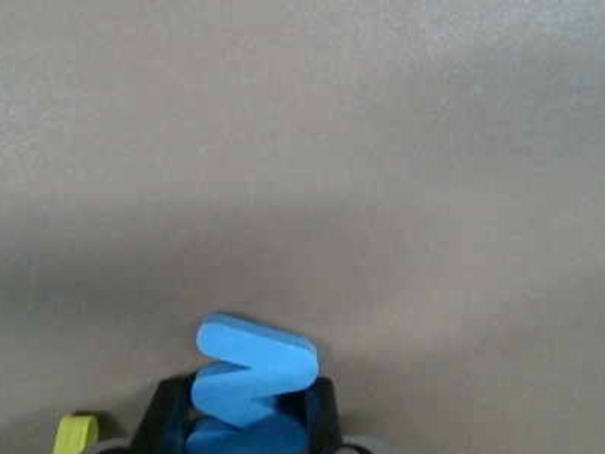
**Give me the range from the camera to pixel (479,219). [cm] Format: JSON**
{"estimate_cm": 15.0}

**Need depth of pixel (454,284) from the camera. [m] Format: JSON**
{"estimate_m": 0.153}

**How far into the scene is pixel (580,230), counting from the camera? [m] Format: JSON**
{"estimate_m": 0.151}

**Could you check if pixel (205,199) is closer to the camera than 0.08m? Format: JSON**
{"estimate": false}

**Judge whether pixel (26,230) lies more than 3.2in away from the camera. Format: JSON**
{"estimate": true}

